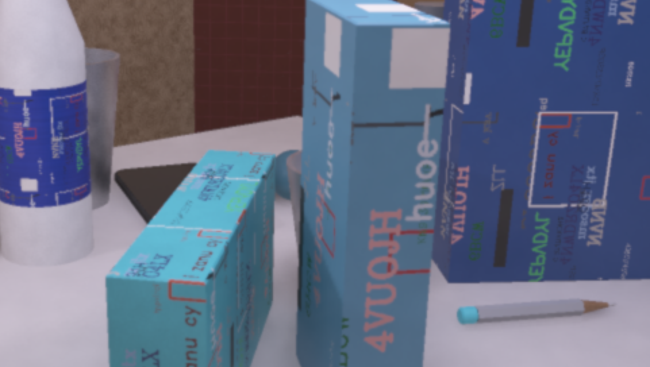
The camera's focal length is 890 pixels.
whether the spot at [422, 235] is farther from the viewer than the spot at [41, 224]
Reply YES or NO.
Answer: NO.
How far is the box at [189, 320] from me, looking through this camera?
Answer: ~0.33 m.
How much distance separates the camera from the pencil at [527, 311]?
Answer: ~0.51 m.
